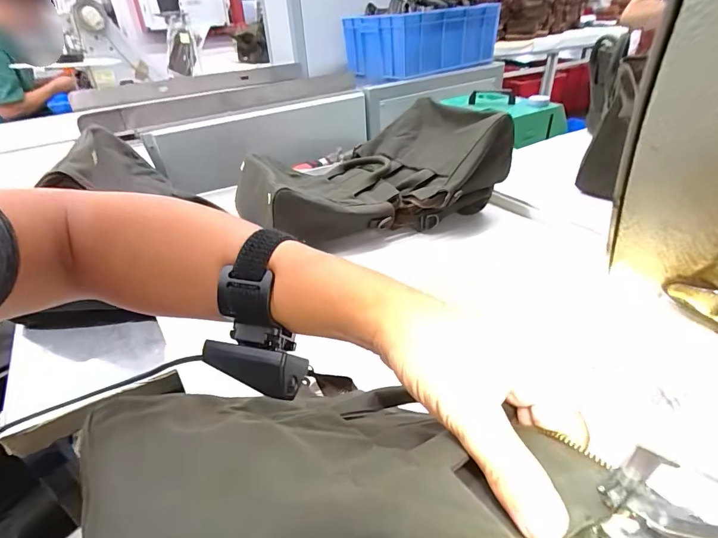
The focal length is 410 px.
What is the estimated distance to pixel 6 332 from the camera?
0.585m

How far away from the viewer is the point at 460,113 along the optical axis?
727 millimetres

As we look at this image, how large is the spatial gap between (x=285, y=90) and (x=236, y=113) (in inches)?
7.01

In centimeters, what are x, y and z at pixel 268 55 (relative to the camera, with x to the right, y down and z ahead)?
(-50.6, -118.9, 225.9)

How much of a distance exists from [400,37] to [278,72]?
1.613 feet

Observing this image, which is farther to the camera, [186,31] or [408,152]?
[186,31]

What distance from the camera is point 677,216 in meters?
0.089

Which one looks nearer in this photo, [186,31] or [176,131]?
[176,131]

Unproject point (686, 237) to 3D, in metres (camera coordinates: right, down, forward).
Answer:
(0.073, -0.007, 0.090)

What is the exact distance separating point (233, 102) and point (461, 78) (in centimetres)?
89.2

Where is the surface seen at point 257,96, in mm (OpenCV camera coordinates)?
(-294, -502, 1176)

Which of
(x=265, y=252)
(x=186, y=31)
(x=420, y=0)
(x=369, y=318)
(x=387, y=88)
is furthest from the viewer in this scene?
(x=186, y=31)

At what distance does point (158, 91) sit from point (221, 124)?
1.827 feet

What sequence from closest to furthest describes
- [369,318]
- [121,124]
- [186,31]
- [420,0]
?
1. [369,318]
2. [121,124]
3. [420,0]
4. [186,31]

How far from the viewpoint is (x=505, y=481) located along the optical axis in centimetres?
17.3

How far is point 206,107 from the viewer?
3.718 ft

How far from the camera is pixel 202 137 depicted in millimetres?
1116

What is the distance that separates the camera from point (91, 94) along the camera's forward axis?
1.342 m

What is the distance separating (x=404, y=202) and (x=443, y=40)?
114.8cm

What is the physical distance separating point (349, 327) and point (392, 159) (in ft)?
1.975

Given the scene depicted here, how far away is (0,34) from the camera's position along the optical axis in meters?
1.925

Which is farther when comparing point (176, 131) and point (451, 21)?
point (451, 21)

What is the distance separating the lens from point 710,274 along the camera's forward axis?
0.092m
